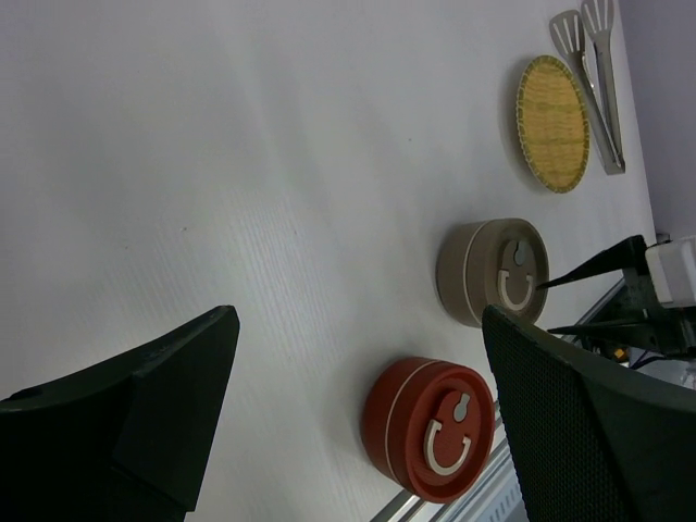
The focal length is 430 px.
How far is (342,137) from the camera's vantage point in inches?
14.58

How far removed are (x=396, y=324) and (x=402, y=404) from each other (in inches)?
3.24

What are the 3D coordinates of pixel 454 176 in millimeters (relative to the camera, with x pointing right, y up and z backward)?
(108, 92, -458)

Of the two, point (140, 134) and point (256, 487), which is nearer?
point (140, 134)

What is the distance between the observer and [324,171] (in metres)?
0.360

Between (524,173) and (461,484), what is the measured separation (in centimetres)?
37.3

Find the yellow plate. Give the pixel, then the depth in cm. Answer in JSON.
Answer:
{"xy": [552, 123], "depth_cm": 56.9}

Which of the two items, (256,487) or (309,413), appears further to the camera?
(309,413)

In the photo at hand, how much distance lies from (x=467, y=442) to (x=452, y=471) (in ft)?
0.092

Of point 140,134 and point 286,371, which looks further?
point 286,371

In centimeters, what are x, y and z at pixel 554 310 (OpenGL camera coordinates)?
(27.5, -6.7, -58.0)

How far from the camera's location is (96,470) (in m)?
0.072

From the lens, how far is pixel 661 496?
0.063 m

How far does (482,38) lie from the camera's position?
491 millimetres

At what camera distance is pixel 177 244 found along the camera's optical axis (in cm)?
28.8

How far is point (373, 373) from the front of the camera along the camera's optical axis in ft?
1.277

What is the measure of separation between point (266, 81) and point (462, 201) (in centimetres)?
24.4

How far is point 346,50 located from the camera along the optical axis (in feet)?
1.229
